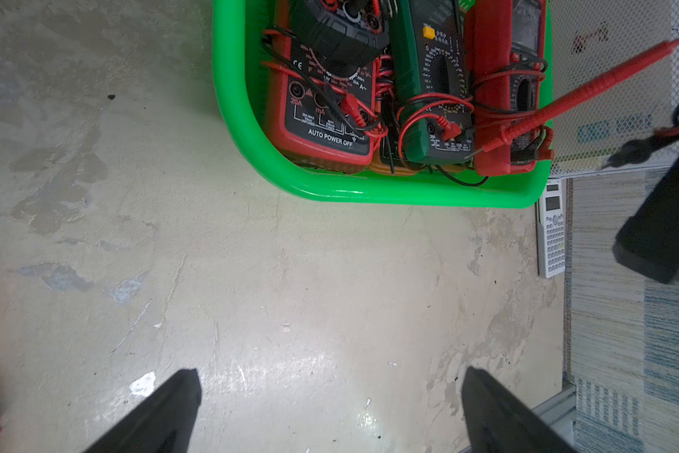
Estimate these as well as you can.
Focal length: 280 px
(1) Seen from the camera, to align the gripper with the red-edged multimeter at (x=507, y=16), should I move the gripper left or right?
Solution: right
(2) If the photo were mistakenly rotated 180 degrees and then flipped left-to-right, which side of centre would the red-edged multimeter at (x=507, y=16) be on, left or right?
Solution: right
